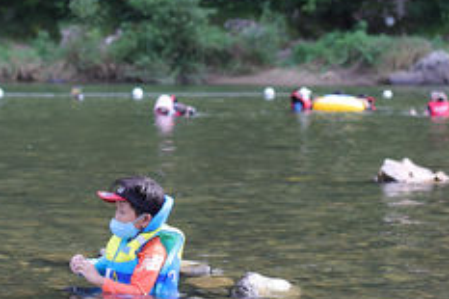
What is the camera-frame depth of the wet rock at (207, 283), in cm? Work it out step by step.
Opposite edges: (181, 281), (232, 286)
Actual span across the view ≈ 33.2 cm
Apparent span = √((232 − 181)² + (286 − 281)²) = 51 px
Focal length ≈ 1240 px
Depth = focal length × actual span / apparent span = 1240 × 33.2 / 51 = 807.2 cm
